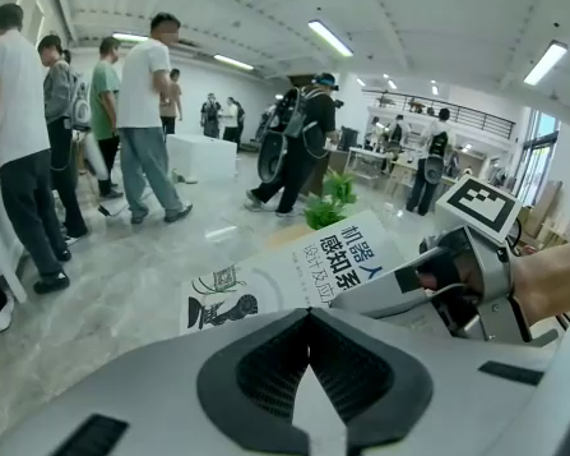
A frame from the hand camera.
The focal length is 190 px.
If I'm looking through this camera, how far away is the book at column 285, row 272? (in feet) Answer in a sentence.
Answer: It's roughly 0.7 feet from the lens.
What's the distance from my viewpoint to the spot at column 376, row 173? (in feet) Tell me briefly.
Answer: Depth: 12.9 feet.
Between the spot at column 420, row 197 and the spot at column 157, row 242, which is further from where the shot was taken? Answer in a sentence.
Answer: The spot at column 420, row 197 is further.
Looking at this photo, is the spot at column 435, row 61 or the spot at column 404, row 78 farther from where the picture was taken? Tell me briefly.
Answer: Farther: the spot at column 404, row 78
